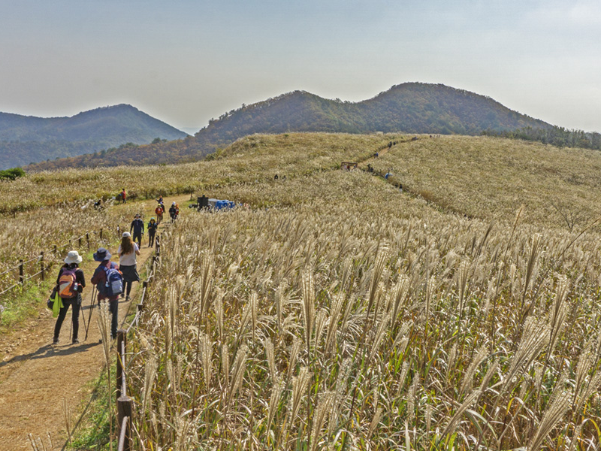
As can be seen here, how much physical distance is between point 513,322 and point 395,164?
6475cm

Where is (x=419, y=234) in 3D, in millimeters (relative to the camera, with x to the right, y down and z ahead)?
(2645, 190, 9785)

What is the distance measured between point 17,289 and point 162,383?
32.4 ft

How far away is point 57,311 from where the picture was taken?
30.7 feet

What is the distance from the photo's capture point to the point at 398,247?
6.82 m

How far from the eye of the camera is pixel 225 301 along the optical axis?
218 inches

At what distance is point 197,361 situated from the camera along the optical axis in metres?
3.88

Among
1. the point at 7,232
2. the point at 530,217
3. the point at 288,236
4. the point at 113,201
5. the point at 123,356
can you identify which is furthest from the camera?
the point at 530,217

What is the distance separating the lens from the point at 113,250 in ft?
65.0

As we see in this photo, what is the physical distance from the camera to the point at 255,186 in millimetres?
44784

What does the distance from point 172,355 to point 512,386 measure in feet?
9.65

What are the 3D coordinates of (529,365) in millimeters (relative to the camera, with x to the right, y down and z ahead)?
(1325, 810, 2520)

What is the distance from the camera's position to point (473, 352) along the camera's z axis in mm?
4186

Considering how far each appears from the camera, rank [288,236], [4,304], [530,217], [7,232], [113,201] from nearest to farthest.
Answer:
[288,236] → [4,304] → [7,232] → [113,201] → [530,217]

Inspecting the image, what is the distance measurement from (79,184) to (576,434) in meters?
44.6

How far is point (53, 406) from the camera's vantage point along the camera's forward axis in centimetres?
692

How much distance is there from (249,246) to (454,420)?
232 inches

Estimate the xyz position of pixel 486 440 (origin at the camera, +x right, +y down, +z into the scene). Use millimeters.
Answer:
(1429, 1649, 3361)

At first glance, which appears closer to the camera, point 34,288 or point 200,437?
point 200,437

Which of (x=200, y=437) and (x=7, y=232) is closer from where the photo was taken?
(x=200, y=437)

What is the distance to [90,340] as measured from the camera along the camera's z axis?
379 inches

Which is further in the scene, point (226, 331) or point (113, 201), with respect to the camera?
point (113, 201)

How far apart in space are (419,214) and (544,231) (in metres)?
15.4
